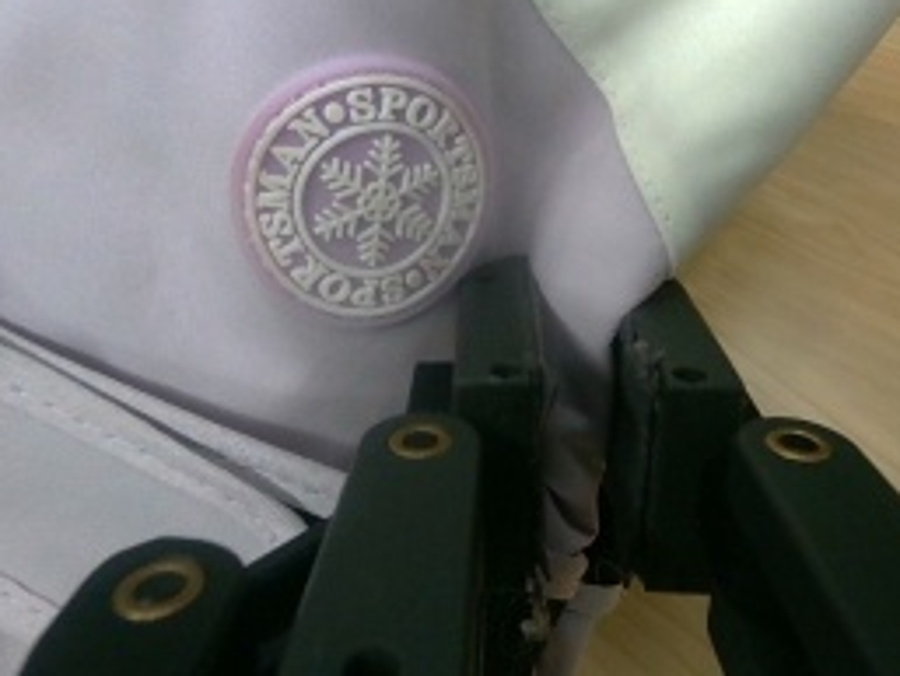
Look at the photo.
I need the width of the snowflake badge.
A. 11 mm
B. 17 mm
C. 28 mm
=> C
